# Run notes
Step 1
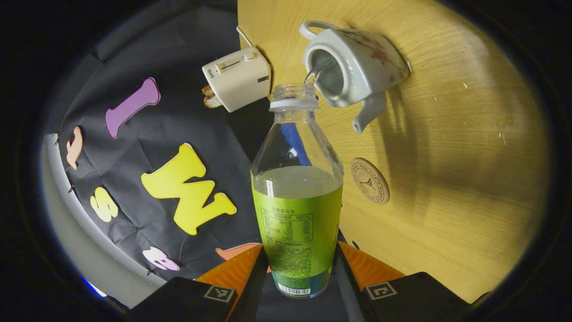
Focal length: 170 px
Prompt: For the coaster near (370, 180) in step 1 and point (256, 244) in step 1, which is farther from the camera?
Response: Point (256, 244) in step 1.

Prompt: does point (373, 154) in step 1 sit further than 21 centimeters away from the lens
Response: yes

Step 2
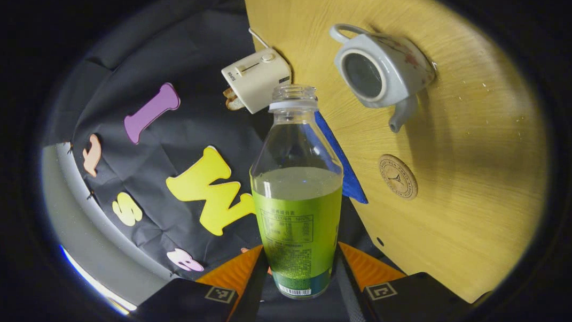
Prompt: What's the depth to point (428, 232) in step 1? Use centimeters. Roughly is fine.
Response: 20 centimeters from the camera.

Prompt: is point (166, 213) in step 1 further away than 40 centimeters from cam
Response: yes

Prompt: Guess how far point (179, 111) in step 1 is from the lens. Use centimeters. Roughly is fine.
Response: Roughly 49 centimeters.

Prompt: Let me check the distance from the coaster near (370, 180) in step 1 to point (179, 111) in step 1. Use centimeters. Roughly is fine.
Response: 63 centimeters

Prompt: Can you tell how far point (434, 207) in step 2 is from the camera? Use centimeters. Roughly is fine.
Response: Around 22 centimeters.

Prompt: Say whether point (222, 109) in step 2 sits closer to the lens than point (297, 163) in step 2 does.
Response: no

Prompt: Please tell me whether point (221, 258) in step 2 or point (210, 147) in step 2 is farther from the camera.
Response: Point (221, 258) in step 2, by depth.

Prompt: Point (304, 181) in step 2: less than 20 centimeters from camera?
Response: yes

